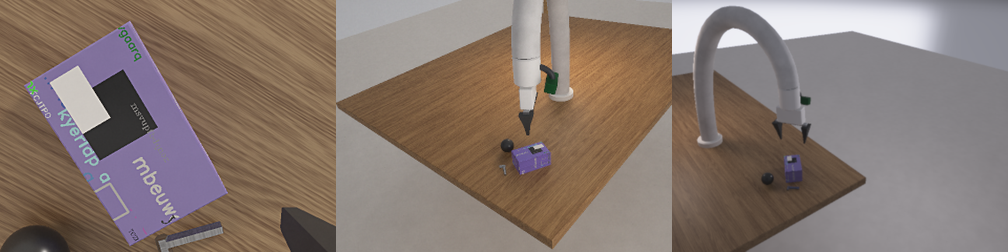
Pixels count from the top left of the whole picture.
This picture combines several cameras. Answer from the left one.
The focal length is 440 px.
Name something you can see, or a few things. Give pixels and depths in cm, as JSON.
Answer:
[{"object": "box", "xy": [127, 134], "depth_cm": 19.8}, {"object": "hex key", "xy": [184, 238], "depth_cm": 25.5}]

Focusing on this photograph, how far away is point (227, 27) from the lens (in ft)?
0.771

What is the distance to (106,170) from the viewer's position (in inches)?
7.94

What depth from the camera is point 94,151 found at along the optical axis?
19.9 centimetres

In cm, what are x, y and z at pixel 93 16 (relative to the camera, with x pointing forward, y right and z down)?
(22.9, -3.9, -5.7)

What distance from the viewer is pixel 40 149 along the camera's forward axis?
24.4cm

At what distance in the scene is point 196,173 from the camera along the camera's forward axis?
205mm

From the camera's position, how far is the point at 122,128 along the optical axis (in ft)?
0.648

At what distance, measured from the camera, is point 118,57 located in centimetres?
19.0

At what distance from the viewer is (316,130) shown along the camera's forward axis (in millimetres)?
252
